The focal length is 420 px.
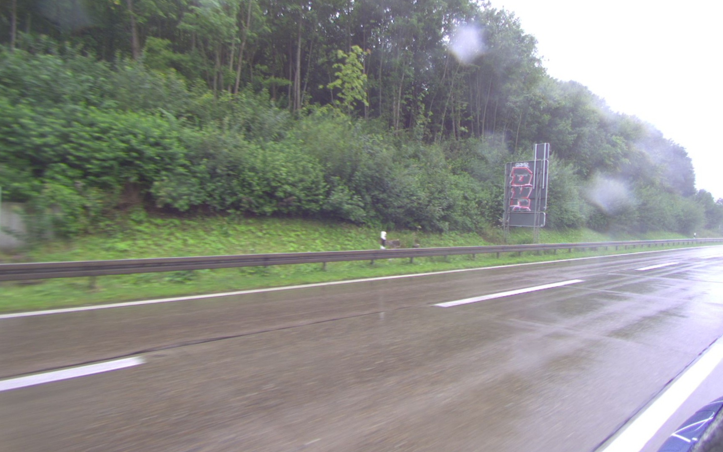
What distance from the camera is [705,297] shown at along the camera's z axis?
9.45m

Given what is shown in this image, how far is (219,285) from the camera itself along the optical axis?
9702 mm

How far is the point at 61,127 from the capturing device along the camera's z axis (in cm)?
1203

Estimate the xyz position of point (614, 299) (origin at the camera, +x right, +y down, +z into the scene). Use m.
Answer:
(5.44, 1.52, 9.18)

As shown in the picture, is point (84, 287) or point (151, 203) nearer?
point (84, 287)

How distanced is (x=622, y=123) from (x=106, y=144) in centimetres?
6267

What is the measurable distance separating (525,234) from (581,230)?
10.6 metres

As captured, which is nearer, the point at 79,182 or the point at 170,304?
the point at 170,304

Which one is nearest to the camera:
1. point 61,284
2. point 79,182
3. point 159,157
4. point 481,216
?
point 61,284

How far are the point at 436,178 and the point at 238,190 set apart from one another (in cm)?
1174

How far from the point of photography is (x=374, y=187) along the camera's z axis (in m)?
20.2

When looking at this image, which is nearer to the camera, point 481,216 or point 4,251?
point 4,251

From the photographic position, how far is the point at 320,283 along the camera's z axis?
36.1 ft

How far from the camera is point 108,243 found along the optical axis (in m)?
11.5

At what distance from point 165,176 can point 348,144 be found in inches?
338

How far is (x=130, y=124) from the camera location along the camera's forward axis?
1293 cm

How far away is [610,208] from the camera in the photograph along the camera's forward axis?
3867 centimetres

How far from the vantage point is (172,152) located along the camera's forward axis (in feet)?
45.2

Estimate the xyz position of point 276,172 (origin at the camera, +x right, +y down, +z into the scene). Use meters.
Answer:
(-3.28, -2.00, 16.12)

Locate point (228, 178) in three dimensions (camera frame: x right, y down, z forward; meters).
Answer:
(-4.93, -1.67, 15.34)

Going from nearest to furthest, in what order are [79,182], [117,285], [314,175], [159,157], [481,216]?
[117,285] → [79,182] → [159,157] → [314,175] → [481,216]

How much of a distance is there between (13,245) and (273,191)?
8.24 m

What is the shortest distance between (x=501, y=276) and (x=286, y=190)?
27.9ft
